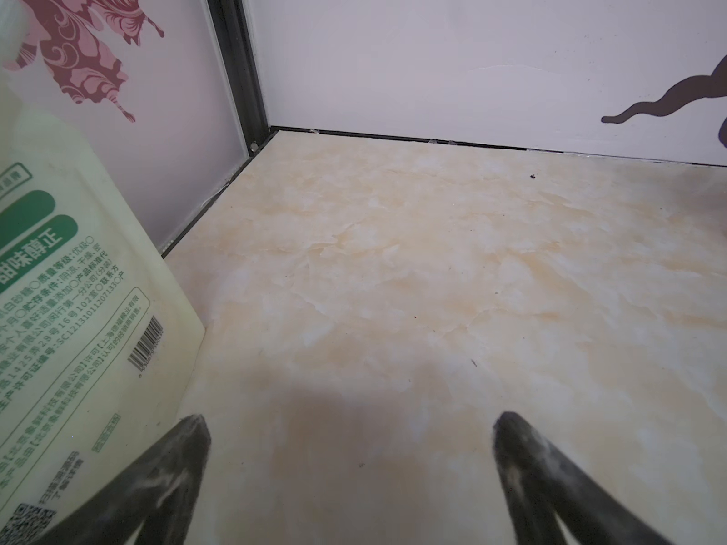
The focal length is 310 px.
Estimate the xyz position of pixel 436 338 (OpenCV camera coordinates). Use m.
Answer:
(0.049, 0.041, 0.213)

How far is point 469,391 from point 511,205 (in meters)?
0.196

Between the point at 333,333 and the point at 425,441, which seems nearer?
the point at 425,441

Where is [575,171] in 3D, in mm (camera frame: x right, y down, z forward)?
(237, -107, 352)

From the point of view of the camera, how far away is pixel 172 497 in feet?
0.265

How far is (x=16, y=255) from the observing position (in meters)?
0.097

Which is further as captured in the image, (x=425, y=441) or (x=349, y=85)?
(x=349, y=85)

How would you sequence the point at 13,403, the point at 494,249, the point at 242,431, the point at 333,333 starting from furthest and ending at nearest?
the point at 494,249 → the point at 333,333 → the point at 242,431 → the point at 13,403

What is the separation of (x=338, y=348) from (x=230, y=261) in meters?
0.124

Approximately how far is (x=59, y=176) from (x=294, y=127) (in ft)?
1.279

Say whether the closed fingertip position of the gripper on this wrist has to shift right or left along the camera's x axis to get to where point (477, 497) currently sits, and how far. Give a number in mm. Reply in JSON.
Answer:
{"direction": "right", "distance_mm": 61}

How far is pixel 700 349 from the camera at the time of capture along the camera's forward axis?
0.696 ft

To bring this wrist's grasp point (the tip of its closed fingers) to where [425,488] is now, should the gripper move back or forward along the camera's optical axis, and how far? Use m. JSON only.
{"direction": "forward", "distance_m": 0.063}

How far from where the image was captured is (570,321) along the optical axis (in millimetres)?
225

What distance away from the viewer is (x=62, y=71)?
215 mm

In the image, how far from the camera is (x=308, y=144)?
39.4 centimetres

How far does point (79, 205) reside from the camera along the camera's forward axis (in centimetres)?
11.5

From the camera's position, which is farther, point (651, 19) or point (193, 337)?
point (651, 19)

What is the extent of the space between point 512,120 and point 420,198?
0.187m

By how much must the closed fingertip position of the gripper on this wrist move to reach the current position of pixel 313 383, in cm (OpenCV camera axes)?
(-2.6, 1.7, 9.5)

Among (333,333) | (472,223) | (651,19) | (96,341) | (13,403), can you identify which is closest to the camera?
(13,403)

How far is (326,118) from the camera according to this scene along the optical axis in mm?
438

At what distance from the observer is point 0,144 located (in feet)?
0.294

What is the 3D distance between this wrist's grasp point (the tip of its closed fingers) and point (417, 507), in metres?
0.088

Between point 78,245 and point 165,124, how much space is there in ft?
0.852

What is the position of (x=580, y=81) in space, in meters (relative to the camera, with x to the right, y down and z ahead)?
(0.249, -0.206, 0.358)

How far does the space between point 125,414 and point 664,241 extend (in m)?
0.408
